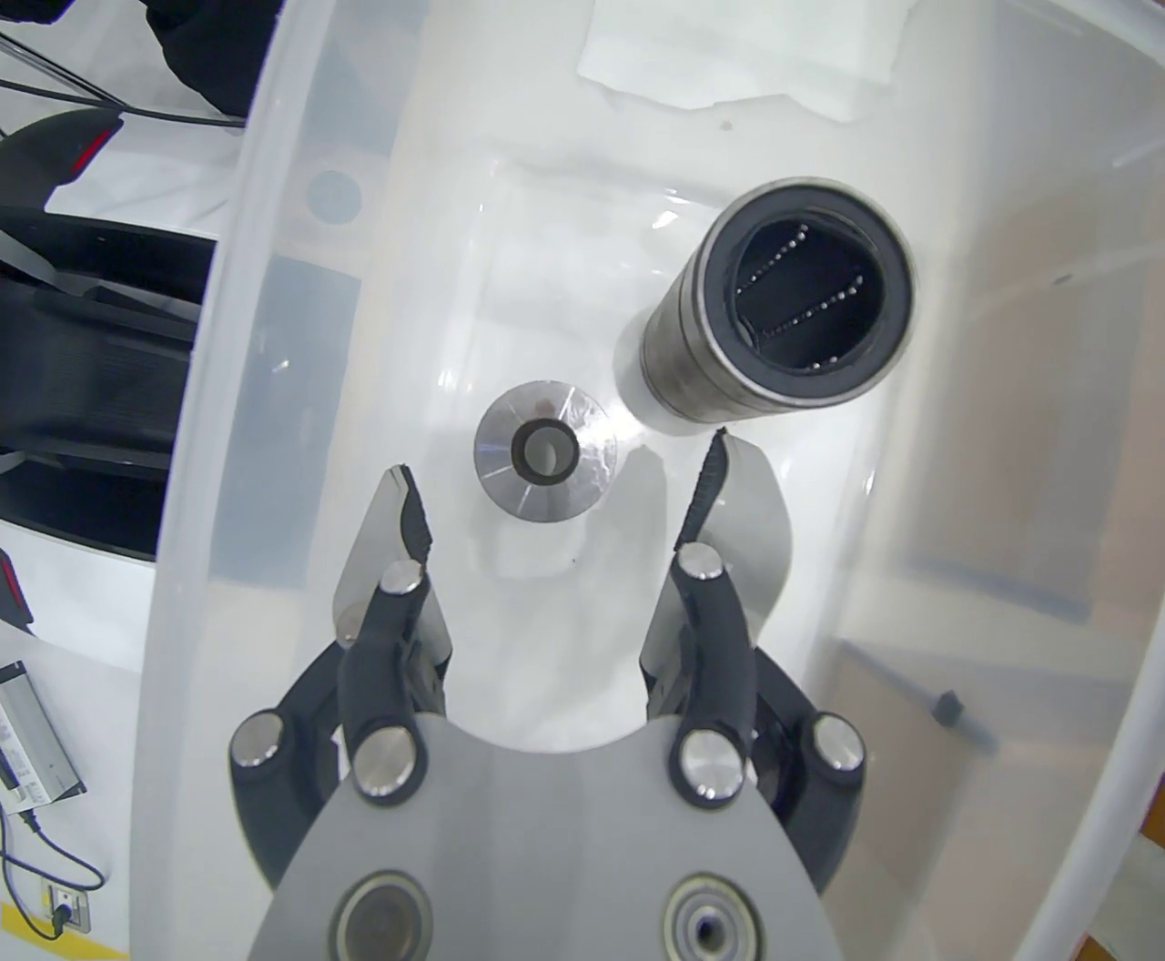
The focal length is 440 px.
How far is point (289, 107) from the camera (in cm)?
6.8
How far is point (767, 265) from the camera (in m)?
0.11
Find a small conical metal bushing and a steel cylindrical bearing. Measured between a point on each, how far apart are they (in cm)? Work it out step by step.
Small conical metal bushing: at (545, 449), depth ≈ 11.5 cm
Steel cylindrical bearing: at (778, 313), depth ≈ 12.2 cm
Offset in the image plane ≈ 7.7 cm
Depth offset = 12.2 - 11.5 = 0.7 cm
Total distance = sqrt(offset in the image plane^2 + depth offset^2) = sqrt(7.7^2 + 0.7^2) = 7.7 cm
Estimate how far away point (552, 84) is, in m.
0.16
